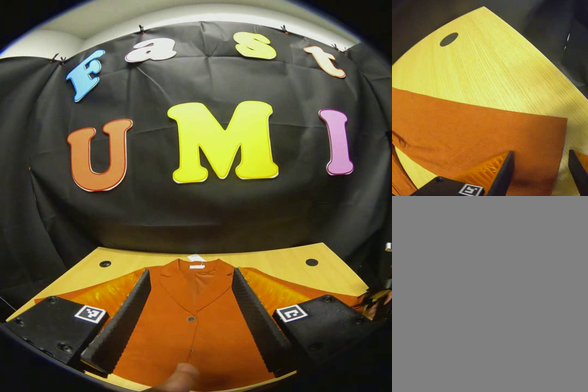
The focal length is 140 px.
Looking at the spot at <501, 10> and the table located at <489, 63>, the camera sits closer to the table located at <489, 63>.
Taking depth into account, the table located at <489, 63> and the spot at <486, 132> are 10.6 cm apart.
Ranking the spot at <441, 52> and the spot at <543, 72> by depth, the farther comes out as the spot at <441, 52>.
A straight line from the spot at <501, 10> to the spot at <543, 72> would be 40.5 cm long.
